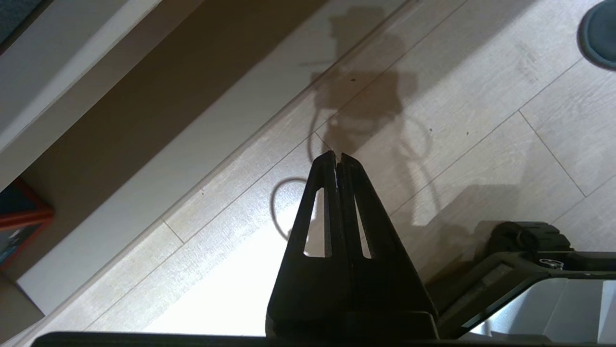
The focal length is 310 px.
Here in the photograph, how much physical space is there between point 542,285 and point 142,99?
1.791 feet

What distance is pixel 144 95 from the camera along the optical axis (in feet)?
1.50

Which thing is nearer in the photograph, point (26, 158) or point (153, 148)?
point (26, 158)

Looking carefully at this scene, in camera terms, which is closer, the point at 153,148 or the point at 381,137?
the point at 153,148

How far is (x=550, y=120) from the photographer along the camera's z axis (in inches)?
20.73

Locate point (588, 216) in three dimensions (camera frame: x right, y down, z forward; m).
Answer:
(0.492, 0.069, 0.542)

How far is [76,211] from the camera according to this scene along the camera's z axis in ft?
1.57

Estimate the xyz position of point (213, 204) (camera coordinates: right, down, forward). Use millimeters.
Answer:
(-168, 48, 551)

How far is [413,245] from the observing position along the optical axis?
554 mm

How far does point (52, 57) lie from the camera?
0.11 metres

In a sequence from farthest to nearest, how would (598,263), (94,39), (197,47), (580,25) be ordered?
(580,25), (197,47), (598,263), (94,39)

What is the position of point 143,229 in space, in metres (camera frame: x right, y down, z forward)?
(-0.256, 0.082, 0.483)

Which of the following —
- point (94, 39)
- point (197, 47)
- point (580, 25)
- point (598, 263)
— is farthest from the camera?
point (580, 25)

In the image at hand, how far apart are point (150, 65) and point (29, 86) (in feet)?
1.27

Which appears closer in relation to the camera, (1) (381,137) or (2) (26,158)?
(2) (26,158)

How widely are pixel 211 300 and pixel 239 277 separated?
70 millimetres

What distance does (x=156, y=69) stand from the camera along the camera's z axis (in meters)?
0.45

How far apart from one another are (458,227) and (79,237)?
0.63 m

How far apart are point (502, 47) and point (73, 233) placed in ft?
2.48

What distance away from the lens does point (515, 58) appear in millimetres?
517

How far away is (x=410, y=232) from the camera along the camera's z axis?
1.808 feet

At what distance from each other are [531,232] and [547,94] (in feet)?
0.80

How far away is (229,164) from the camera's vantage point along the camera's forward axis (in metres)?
0.54
